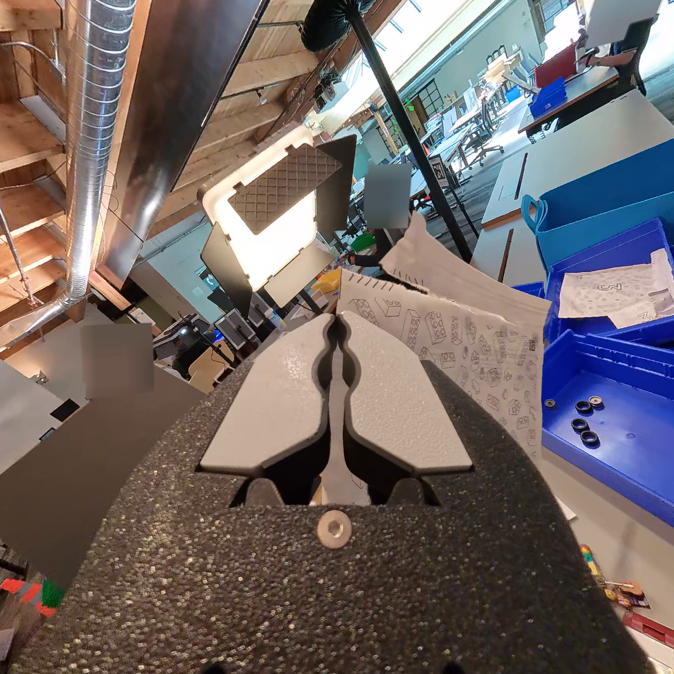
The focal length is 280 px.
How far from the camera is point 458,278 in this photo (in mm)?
191

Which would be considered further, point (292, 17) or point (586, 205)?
point (292, 17)

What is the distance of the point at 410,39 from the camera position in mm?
4798

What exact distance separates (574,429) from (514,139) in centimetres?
610.6

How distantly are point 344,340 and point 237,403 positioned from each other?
0.158 feet

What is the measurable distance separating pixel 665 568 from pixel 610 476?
102mm

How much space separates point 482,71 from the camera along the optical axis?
487.3 centimetres

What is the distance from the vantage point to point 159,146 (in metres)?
2.491

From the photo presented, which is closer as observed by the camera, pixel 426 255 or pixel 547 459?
pixel 426 255

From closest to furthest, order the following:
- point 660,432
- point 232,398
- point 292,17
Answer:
1. point 232,398
2. point 660,432
3. point 292,17

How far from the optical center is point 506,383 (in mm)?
182

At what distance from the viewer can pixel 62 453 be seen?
0.432 meters

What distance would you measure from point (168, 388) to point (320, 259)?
41.2 cm

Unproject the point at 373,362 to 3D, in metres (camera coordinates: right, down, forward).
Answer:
(0.012, 0.008, 0.095)

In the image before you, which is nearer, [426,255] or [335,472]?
[335,472]

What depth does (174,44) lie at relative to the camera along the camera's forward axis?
5.945 feet

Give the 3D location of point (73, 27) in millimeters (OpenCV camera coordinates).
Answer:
(-1331, -1564, 1431)

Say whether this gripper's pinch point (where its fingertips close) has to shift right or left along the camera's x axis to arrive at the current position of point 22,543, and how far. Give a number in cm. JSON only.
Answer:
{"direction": "left", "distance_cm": 40.7}

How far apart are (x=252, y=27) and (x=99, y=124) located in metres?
1.215

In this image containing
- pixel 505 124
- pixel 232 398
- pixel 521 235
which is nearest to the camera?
pixel 232 398

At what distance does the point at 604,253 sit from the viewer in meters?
0.691

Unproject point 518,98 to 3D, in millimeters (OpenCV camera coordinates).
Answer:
(2842, -3745, 4433)

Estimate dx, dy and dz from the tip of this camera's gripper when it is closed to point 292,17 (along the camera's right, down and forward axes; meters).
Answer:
(-0.585, -4.232, 3.613)

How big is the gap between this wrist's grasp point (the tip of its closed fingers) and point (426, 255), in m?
0.090

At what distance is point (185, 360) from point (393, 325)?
257.8 centimetres

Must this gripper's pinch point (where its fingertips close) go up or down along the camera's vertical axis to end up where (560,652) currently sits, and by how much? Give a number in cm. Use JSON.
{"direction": "down", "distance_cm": 5.2}

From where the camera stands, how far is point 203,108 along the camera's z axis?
6.696 ft
